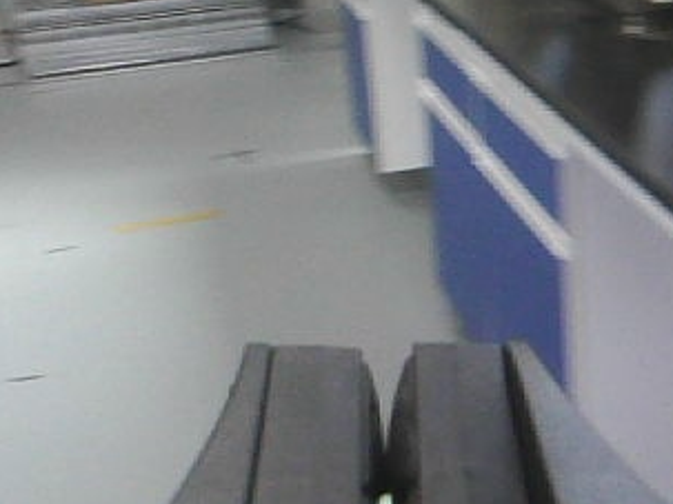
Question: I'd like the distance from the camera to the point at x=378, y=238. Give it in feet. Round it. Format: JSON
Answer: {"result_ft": 9}

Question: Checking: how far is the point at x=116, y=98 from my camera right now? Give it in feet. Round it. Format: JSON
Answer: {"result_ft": 13}

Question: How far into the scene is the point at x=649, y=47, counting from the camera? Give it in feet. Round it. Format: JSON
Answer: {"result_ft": 5}

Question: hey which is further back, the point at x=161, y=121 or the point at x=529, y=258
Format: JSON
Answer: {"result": "point at x=161, y=121"}

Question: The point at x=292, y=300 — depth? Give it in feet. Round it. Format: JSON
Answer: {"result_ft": 8}

